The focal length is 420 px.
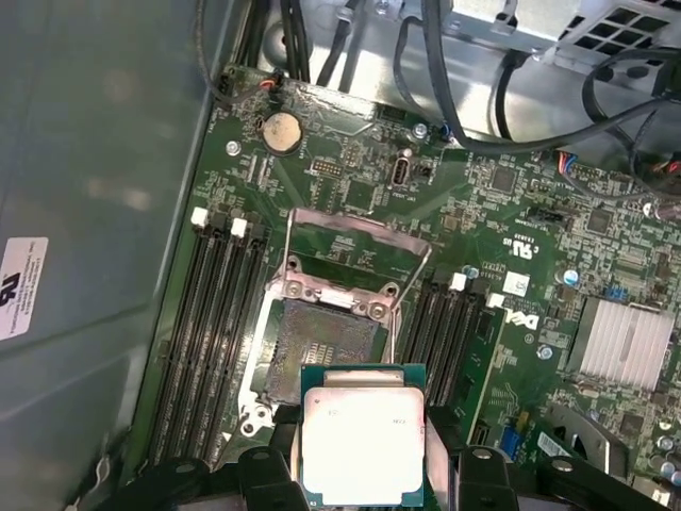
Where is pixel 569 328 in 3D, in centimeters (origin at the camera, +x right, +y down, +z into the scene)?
(13.0, 3.8, 23.7)

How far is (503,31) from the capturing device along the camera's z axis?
0.151 meters

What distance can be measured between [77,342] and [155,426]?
0.315 feet

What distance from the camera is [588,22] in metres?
0.215

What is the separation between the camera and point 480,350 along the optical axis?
216mm

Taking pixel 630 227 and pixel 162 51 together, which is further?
pixel 630 227

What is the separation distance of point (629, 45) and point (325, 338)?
0.747 ft

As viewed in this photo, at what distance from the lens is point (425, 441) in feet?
0.473

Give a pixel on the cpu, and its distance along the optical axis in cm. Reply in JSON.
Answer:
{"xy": [362, 441], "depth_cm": 14.3}

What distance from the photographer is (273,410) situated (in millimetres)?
233

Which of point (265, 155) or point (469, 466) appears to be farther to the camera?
point (265, 155)

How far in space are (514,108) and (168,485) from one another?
0.249 m

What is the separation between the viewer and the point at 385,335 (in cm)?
23.3

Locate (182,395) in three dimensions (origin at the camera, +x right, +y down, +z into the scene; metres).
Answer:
(-0.088, 0.075, 0.232)

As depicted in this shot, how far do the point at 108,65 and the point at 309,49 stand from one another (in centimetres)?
13.9

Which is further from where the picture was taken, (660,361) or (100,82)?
(660,361)

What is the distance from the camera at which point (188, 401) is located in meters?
0.234

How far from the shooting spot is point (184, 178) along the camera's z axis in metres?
0.221
